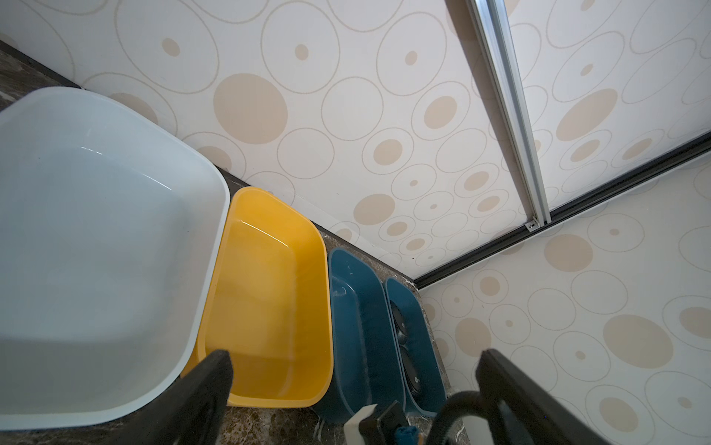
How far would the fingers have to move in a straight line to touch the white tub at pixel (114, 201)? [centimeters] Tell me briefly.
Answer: It measures 30.6 cm.
